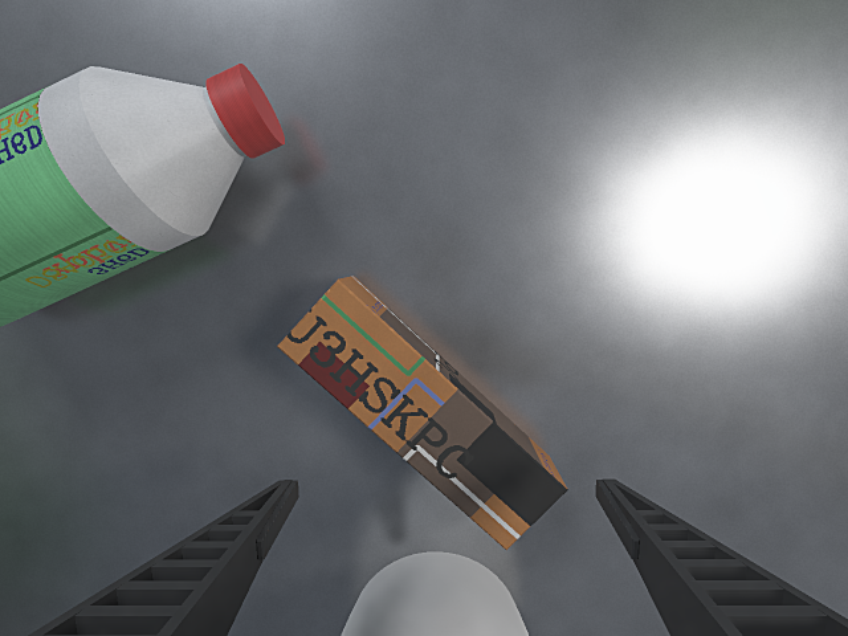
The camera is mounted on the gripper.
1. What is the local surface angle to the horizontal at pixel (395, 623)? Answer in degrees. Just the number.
87
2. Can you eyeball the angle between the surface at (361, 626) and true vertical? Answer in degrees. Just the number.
5
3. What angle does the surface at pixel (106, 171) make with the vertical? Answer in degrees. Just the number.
70
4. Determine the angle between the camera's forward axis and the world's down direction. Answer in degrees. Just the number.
7
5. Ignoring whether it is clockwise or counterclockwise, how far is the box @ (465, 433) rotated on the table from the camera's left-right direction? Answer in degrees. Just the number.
43
